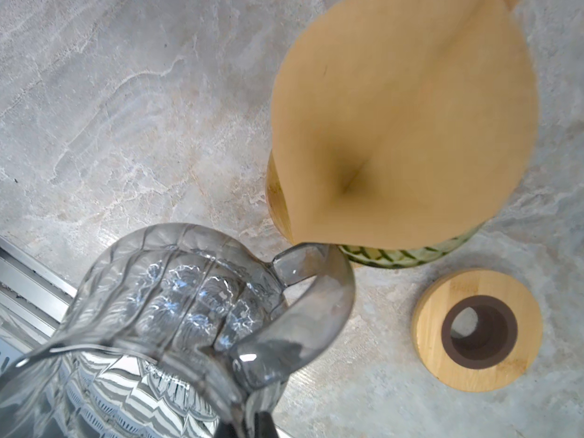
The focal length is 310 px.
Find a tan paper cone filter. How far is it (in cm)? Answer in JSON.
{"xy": [404, 95], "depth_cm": 12.2}
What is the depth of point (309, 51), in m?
0.12
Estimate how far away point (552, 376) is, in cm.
28.9
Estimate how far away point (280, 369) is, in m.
0.09
